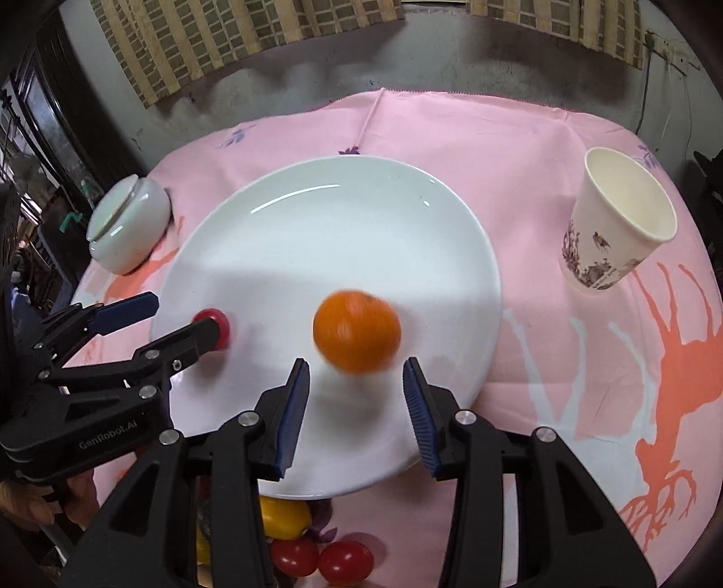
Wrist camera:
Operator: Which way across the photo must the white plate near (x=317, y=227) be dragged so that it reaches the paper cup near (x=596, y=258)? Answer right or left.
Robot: right
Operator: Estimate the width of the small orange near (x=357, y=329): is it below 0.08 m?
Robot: yes
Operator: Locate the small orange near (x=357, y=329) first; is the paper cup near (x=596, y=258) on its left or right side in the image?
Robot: right
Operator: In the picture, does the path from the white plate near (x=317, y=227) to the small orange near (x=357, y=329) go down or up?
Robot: down
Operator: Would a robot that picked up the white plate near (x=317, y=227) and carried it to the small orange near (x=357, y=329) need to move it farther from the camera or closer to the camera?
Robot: closer
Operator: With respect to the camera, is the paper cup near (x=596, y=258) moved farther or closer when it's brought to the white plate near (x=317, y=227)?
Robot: farther
